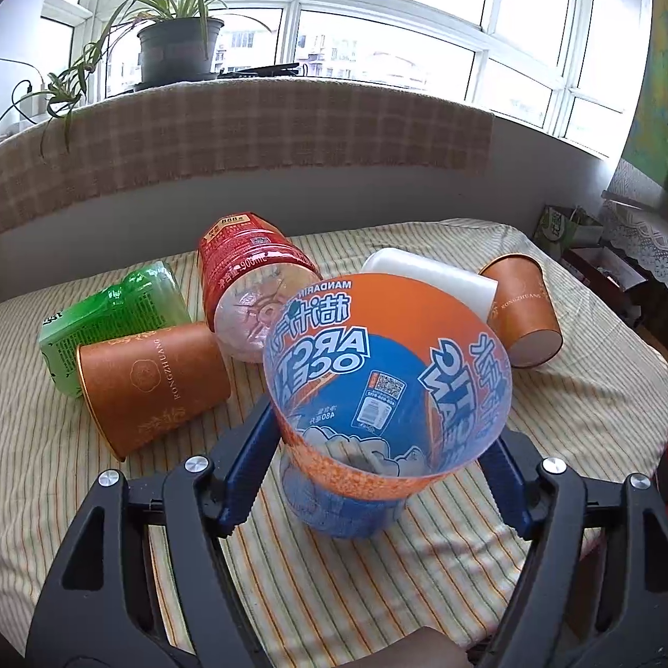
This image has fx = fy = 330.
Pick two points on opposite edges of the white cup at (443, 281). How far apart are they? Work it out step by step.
Actual size ≈ 9.0 cm
Endpoints: (372, 253), (492, 301)
Size in the image = √((492 − 372)² + (301 − 253)²) = 129 px
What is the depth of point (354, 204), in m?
0.494
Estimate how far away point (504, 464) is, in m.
0.076
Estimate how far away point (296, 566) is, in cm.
12.4
